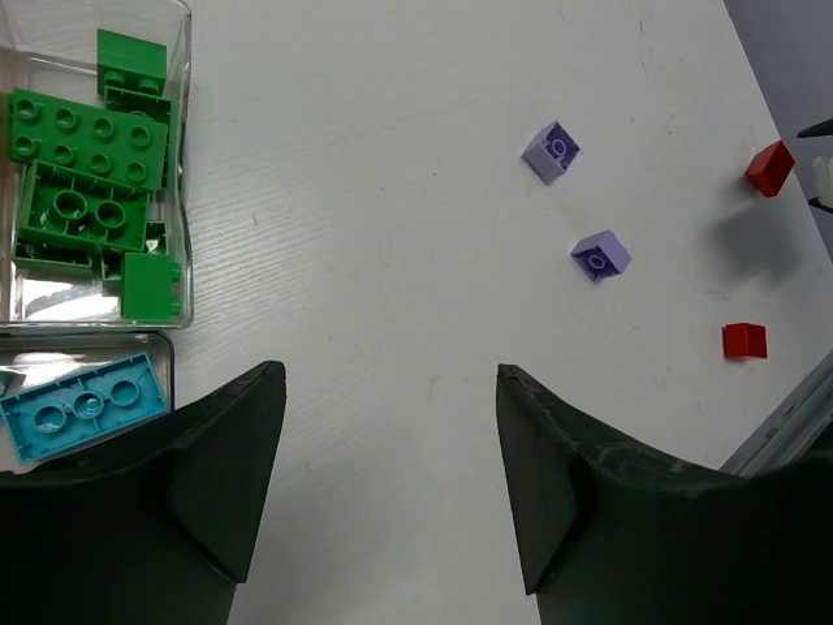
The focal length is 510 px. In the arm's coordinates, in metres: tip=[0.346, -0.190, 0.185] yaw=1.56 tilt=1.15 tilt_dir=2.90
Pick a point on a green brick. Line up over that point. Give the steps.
Green brick: pixel (113, 146)
Going straight down, the gripper lands at: (268, 400)
Error right in the picture: about -0.089 m
Error up in the picture: about 0.112 m
Picture right, in the arm's axes = (cos(yaw), sin(yaw)) = (cos(1.56), sin(1.56)) = (0.011, 1.000)
Picture up, in the arm's axes = (-sin(yaw), cos(yaw)) = (-1.000, 0.011)
Move = error right * picture right + error up * picture up = -0.089 * (0.011, 1.000) + 0.112 * (-1.000, 0.011) = (-0.113, -0.088) m
New position = tip + move = (0.346, -0.190) + (-0.113, -0.088) = (0.233, -0.278) m
Length of the move = sqrt((-0.113)^2 + (-0.088)^2) = 0.143 m
Already lined up (within 0.02 m)? 0.143 >= 0.02, so no
